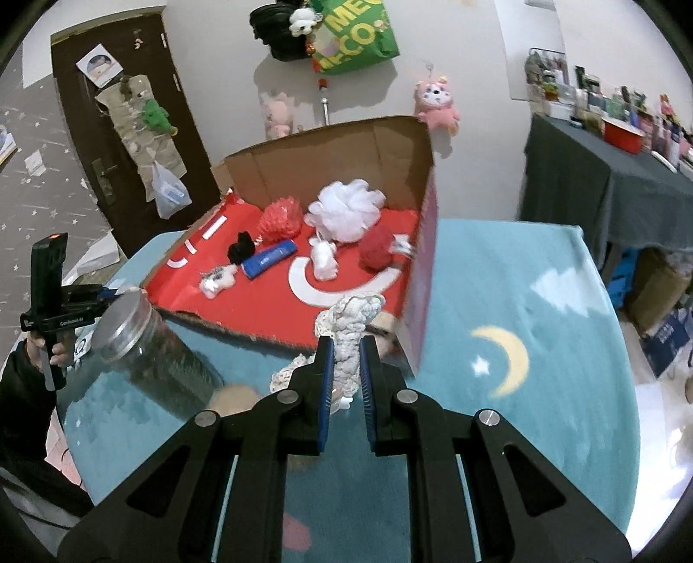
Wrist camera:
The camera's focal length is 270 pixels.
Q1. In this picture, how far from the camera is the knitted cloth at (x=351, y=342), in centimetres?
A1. 12.9 cm from the camera.

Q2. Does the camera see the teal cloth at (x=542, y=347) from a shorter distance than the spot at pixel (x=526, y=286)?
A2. Yes.

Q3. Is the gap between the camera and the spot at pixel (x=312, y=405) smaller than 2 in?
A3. No.

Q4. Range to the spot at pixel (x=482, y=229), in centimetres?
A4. 31.0 cm or so.

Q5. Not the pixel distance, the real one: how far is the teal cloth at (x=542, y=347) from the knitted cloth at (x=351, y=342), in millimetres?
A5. Straight line: 169 mm.

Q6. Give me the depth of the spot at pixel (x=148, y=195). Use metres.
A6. I'd estimate 1.120 m.

